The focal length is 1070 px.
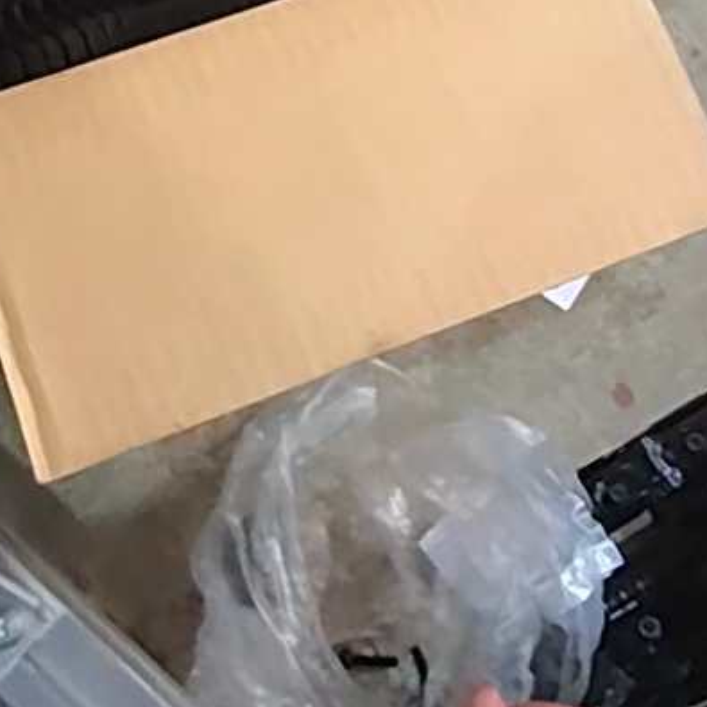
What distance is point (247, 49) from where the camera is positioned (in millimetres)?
382

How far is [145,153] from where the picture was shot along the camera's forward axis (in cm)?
37.9

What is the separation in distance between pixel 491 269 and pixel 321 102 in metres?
0.09

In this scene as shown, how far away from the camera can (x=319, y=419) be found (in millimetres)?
568

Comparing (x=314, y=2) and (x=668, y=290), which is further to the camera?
(x=668, y=290)

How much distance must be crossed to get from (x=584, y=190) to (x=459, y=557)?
0.27 m

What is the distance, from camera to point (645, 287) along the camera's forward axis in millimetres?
641

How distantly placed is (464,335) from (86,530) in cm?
23.8

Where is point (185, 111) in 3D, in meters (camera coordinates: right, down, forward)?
(-0.060, -0.087, 0.380)

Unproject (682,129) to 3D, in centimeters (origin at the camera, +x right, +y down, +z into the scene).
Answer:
(11.9, -8.1, 37.5)

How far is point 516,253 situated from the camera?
37.1cm

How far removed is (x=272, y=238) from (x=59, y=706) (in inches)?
8.99

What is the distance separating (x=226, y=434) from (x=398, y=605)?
134 mm

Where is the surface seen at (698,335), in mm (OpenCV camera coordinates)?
(207, -12, 638)

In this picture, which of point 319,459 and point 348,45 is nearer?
point 348,45

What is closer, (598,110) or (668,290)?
(598,110)

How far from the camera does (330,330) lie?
37.0 cm

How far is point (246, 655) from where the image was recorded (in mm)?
548

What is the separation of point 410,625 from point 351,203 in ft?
1.03

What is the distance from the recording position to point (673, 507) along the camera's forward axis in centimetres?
59.7

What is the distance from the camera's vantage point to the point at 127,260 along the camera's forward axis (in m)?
0.38
